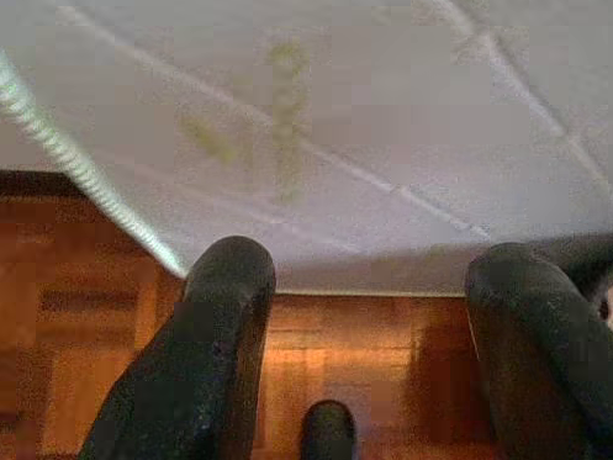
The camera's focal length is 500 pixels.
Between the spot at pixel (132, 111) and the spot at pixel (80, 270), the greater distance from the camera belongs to the spot at pixel (80, 270).
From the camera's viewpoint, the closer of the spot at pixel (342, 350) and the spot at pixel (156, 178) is the spot at pixel (156, 178).
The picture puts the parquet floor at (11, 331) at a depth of 663 millimetres.
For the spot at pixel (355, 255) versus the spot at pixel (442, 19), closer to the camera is the spot at pixel (442, 19).
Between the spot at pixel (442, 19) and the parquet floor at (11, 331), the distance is 677 millimetres.
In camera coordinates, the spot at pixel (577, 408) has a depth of 59 millimetres.
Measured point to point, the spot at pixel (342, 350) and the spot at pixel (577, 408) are 615 millimetres apart.
